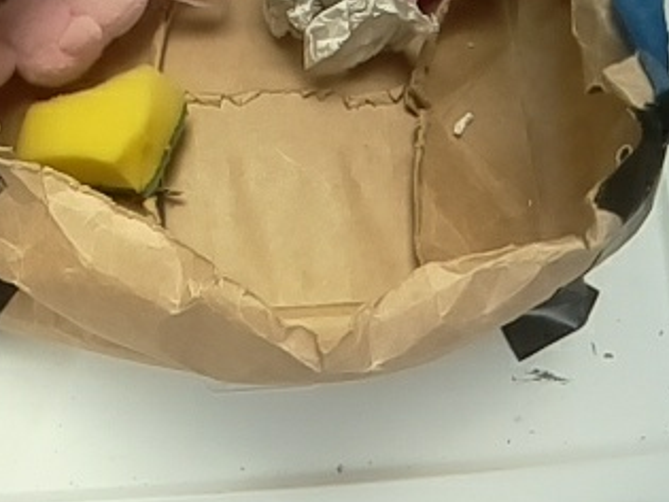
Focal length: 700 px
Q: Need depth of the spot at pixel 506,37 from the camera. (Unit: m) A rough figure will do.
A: 0.33
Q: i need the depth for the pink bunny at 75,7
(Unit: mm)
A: 264
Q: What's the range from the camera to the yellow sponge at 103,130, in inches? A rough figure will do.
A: 10
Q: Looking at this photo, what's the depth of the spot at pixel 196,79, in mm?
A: 299
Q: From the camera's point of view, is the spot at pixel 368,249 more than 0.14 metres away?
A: yes
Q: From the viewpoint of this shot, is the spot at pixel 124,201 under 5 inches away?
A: no
